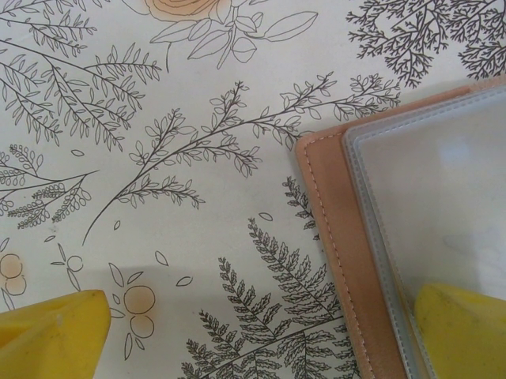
Query: Where is the card holder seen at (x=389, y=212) vertically relative to where my hand is pointing, in the wrist camera image? Round it.
Result: up: 2 cm
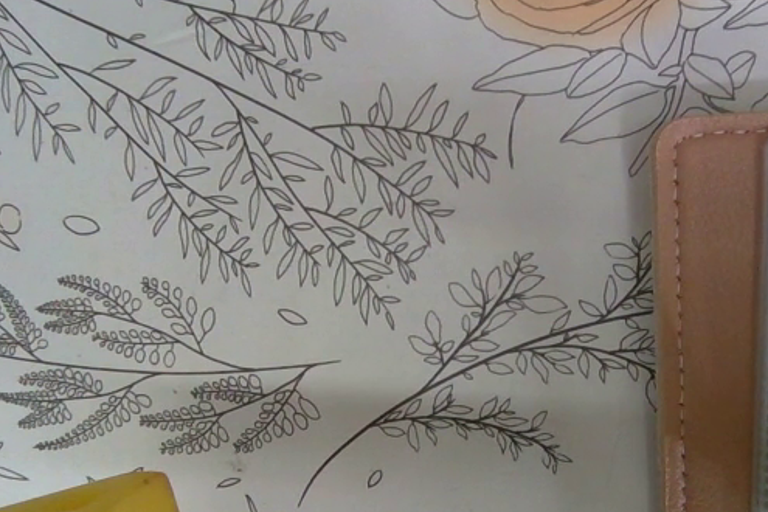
Query: Where is the card holder seen at (x=709, y=157) vertically relative to where my hand is pointing, in the wrist camera image? Round it.
Result: up: 5 cm
